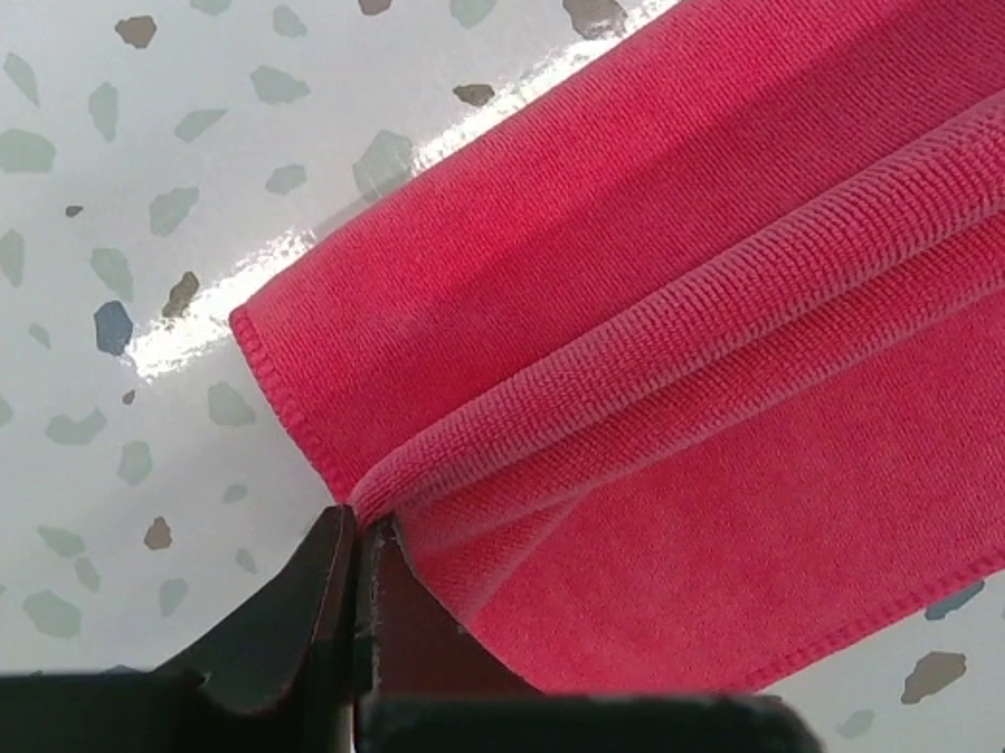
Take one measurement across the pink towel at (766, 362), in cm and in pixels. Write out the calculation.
Actual span ~ 17.2 cm
Endpoints: (576, 77), (927, 602)
Apparent span = sqrt((927 - 576)**2 + (602 - 77)**2) = 632 px
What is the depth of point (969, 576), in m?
0.204
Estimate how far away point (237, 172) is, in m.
0.207
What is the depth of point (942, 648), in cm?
21.3
